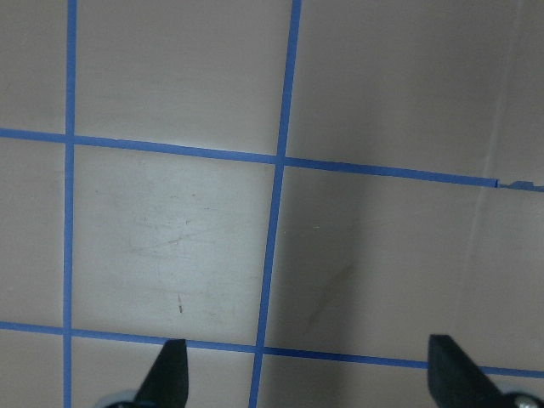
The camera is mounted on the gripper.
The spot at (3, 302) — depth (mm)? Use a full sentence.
The spot at (3, 302) has a depth from the camera of 482 millimeters.
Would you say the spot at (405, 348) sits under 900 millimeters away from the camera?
yes
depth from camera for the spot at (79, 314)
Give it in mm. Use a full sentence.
The spot at (79, 314) appears at a camera distance of 486 millimeters.
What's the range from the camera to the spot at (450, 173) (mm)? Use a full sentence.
The spot at (450, 173) is at a depth of 454 millimeters.
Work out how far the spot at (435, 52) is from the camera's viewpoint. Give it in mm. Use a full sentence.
The distance between the camera and the spot at (435, 52) comes out to 429 millimeters.
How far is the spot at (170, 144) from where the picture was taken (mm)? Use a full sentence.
From the viewpoint of this photo, the spot at (170, 144) is 447 millimeters away.
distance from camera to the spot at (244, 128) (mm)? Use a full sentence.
The estimated depth of the spot at (244, 128) from the camera is 443 millimeters.
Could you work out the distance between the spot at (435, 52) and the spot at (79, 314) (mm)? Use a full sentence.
A string stretched from the spot at (435, 52) to the spot at (79, 314) would measure 517 millimeters.
